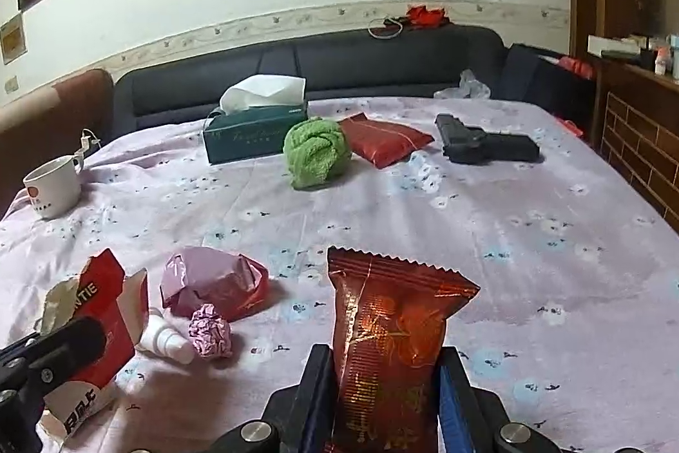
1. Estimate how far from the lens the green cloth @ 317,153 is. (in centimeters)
38.8 centimeters
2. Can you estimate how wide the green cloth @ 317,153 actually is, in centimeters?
6.5 centimeters
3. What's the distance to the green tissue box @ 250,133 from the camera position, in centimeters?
47.5 centimeters
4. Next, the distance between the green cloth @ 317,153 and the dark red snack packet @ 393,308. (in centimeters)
30.6 centimeters
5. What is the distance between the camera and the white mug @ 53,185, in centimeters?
38.8 centimeters
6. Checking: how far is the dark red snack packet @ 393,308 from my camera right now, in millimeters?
114 millimeters
